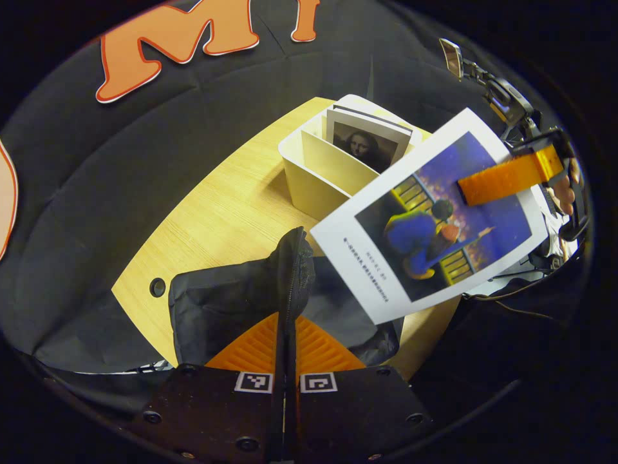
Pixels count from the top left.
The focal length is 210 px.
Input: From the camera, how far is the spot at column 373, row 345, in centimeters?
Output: approx. 32.5 cm
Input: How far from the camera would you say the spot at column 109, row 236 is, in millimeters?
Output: approx. 310 mm
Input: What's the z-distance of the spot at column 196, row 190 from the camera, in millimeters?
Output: approx. 530 mm
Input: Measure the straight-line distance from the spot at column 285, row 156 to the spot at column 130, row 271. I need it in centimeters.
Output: approx. 54.3 cm
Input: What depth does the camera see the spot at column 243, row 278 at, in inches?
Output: approx. 13.5 in
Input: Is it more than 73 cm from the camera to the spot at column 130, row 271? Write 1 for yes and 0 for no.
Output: 0
